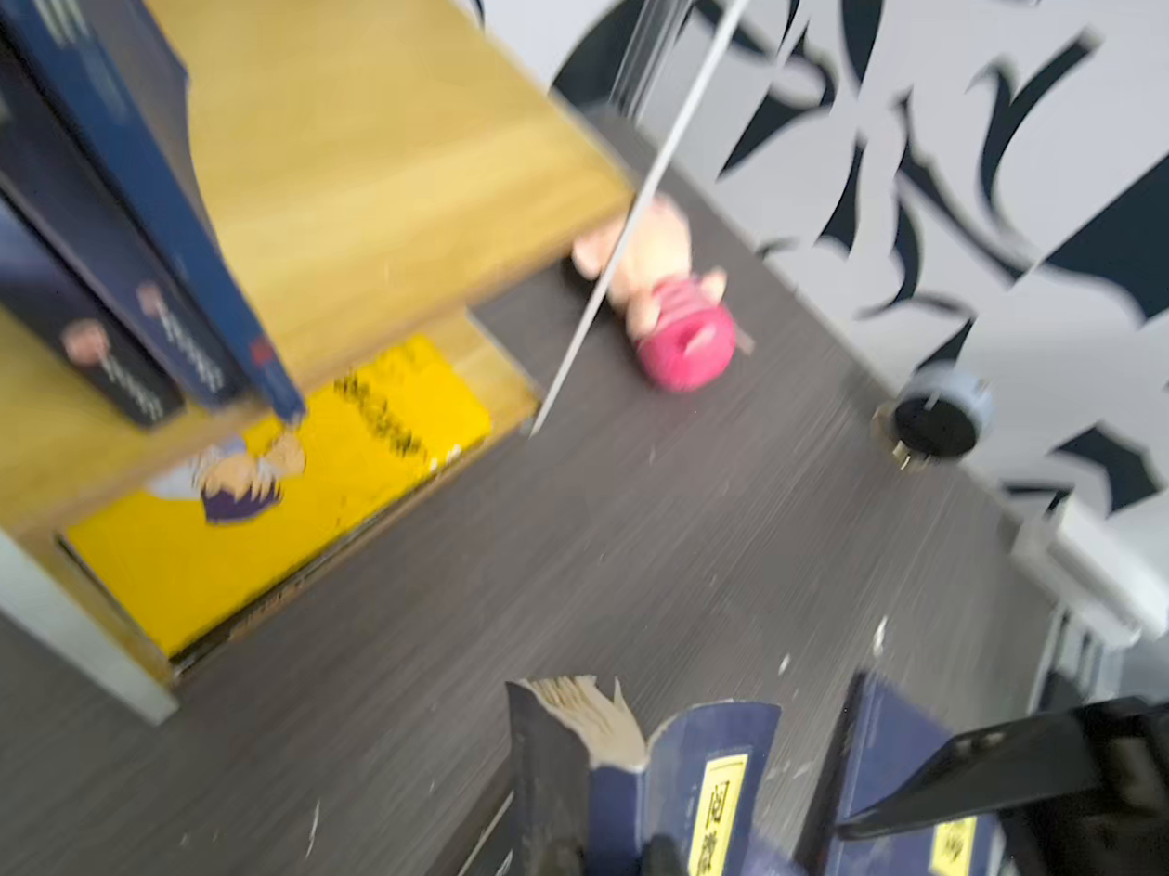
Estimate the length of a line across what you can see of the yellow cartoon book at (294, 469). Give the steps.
Actual size ≈ 21.2 cm
Edge pixels: (118, 602), (443, 358)
Size in the image = sqrt((443 - 118)^2 + (602 - 358)^2) = 406 px
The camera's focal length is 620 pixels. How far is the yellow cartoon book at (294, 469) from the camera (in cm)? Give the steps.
Depth = focal length * actual size / size in the image = 620 * 21.2 / 406 = 32.4 cm
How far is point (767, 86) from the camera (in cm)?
69.3
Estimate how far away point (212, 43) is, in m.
0.24
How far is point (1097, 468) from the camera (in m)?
0.69
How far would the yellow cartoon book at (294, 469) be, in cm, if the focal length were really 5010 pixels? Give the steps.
Depth = focal length * actual size / size in the image = 5010 * 21.2 / 406 = 261.6 cm
